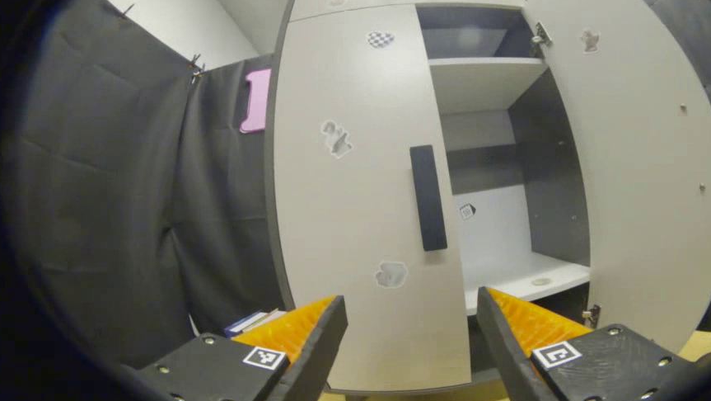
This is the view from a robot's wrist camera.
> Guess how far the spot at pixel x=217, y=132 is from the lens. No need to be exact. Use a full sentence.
From where the picture was taken, the spot at pixel x=217, y=132 is about 1.01 m away.
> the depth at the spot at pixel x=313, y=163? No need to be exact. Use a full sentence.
Looking through the camera, the spot at pixel x=313, y=163 is about 0.39 m away.
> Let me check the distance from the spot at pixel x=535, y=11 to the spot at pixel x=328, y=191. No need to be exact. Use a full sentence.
The Euclidean distance from the spot at pixel x=535, y=11 to the spot at pixel x=328, y=191 measures 0.56 m.
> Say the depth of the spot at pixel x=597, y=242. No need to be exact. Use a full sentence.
The estimated depth of the spot at pixel x=597, y=242 from the camera is 0.30 m.
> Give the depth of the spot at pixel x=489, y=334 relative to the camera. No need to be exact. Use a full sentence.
From the viewpoint of this photo, the spot at pixel x=489, y=334 is 0.10 m away.
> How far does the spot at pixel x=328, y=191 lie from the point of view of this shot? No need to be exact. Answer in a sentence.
The distance between the camera and the spot at pixel x=328, y=191 comes out to 0.39 m.
